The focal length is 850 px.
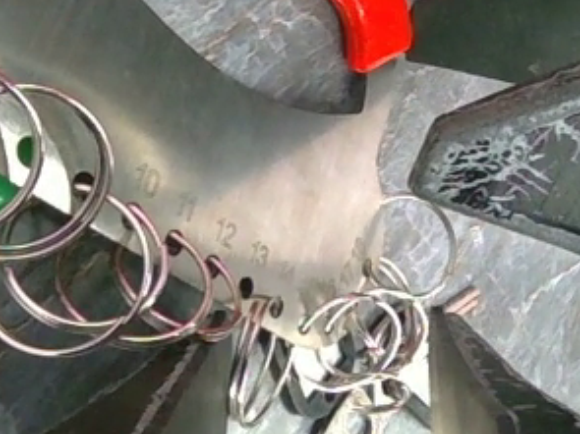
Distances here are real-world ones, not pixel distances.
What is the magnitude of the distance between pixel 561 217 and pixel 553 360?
0.160 m

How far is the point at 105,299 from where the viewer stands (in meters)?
0.134

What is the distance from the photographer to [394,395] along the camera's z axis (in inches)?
8.03

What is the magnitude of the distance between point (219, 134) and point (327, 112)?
0.031 meters

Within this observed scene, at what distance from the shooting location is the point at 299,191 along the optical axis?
0.168 m

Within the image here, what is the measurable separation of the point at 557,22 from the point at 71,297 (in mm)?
117

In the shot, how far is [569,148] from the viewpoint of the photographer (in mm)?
132

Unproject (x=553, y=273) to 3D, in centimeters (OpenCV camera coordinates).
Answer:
(8.7, 1.9, 27.5)

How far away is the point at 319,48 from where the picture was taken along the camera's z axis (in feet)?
0.554

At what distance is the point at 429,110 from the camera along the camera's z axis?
0.668 ft

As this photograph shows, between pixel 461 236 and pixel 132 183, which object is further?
pixel 461 236

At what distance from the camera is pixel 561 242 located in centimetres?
14.0

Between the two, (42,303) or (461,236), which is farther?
(461,236)

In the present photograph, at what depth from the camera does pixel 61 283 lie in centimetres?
12.7

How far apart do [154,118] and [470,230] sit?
0.379 feet

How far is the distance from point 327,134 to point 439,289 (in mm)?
65

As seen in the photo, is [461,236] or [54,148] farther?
[461,236]

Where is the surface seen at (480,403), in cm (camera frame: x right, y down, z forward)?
(2.3, 2.2, 9.9)

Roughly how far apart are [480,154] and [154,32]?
5.5 centimetres

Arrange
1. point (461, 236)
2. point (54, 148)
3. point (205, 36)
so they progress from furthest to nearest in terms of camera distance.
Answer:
1. point (461, 236)
2. point (205, 36)
3. point (54, 148)

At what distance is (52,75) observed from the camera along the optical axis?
0.122 meters

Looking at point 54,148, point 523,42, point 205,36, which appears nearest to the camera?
point 54,148

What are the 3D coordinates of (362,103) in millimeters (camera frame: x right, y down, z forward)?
(16, -24, 182)
